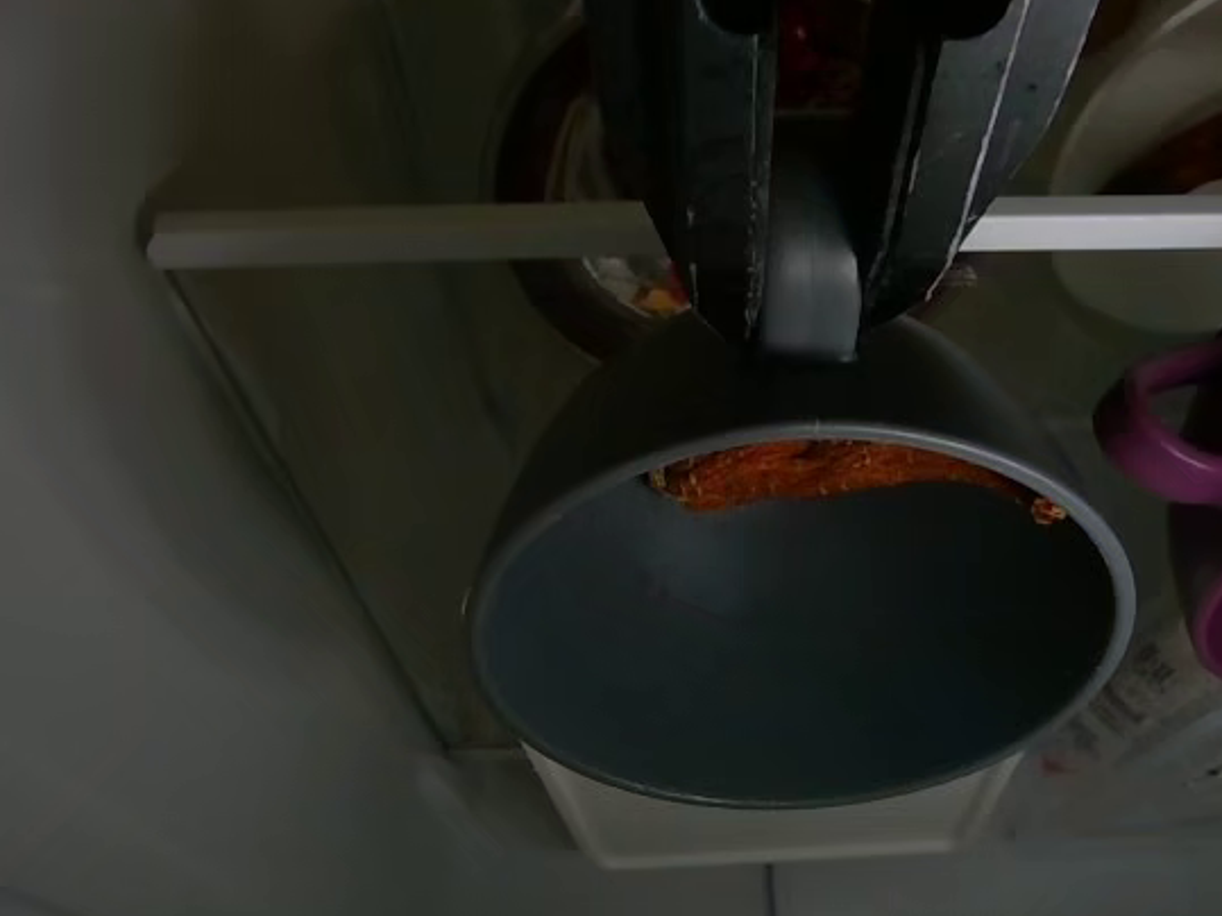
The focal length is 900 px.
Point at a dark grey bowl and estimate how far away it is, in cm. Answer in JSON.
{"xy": [858, 647], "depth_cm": 18.9}
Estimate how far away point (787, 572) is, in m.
0.198
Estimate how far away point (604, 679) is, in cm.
17.3
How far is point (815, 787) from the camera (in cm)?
17.5
